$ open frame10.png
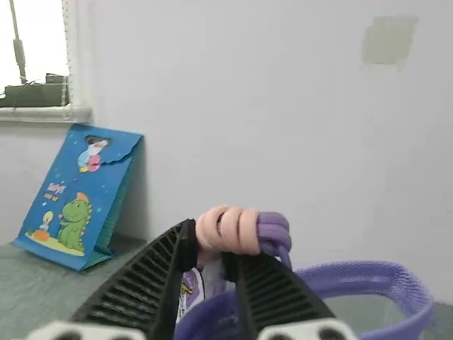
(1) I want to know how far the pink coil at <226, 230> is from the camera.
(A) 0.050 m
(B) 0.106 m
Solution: (B) 0.106 m
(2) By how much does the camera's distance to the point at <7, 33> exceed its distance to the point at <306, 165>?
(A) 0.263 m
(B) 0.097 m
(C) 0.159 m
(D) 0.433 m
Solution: (A) 0.263 m
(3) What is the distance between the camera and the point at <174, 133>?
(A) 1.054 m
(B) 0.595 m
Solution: (B) 0.595 m
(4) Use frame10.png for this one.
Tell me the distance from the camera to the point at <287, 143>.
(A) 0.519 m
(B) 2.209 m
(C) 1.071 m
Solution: (A) 0.519 m
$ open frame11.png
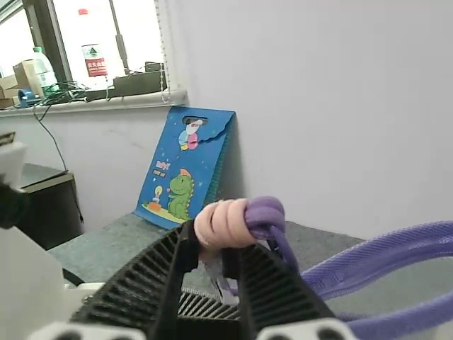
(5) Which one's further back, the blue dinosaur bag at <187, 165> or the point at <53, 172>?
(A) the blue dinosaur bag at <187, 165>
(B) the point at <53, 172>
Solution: (B) the point at <53, 172>
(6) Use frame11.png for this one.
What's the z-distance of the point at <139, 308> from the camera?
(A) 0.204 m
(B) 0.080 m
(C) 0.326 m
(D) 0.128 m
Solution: (B) 0.080 m
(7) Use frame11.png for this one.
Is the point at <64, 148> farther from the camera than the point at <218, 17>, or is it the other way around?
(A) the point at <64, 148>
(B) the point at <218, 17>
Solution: (A) the point at <64, 148>
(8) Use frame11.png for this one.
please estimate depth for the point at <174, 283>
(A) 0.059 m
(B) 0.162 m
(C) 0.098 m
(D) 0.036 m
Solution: (C) 0.098 m
